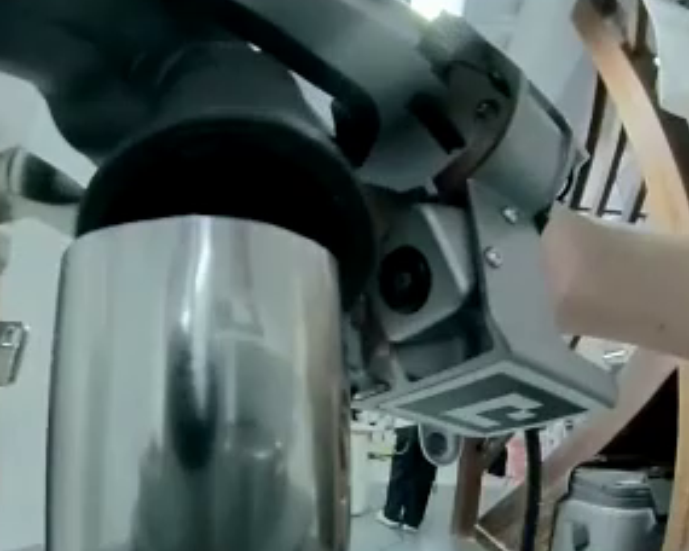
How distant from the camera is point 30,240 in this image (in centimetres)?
16.2

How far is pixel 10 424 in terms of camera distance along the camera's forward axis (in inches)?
5.16

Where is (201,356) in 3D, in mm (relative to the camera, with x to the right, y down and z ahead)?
(-18, 10, 43)

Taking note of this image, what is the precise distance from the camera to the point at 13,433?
0.430ft

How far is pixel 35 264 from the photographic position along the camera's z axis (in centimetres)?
16.6

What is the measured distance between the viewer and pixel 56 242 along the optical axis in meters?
0.187

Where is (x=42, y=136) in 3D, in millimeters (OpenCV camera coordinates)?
(-175, -99, 174)

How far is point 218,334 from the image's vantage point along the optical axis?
0.148ft

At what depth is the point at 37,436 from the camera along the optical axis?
0.150 meters

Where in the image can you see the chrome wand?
[199, 436]

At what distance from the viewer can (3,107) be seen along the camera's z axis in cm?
13.5
